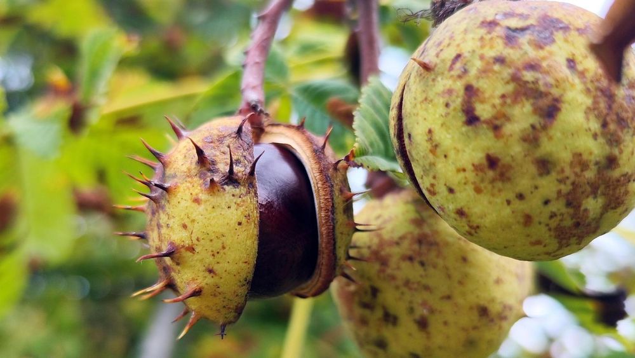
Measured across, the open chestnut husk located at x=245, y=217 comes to 5.3 cm.
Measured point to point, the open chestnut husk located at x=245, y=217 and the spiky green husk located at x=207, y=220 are 0.9 cm apart.
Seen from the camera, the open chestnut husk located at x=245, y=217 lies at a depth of 22.0 cm.
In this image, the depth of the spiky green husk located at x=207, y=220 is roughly 21.6 cm.
